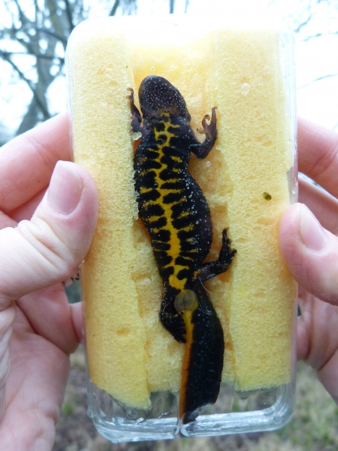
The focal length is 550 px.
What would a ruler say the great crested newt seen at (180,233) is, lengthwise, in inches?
4.3in

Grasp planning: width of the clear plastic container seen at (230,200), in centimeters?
6.0cm

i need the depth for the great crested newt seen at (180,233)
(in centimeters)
17.3cm

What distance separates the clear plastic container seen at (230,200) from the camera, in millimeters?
181mm

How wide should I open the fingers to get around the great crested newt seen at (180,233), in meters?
0.024m

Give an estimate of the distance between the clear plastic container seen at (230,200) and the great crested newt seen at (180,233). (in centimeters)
2.1cm

